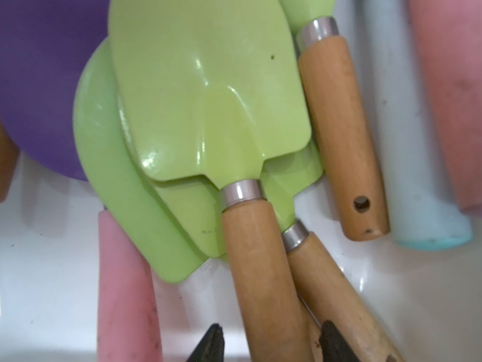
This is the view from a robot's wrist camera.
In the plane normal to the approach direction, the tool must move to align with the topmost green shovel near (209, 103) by one inch to the left and three inches up.
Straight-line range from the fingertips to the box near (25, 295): five inches.
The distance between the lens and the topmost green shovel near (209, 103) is three inches.
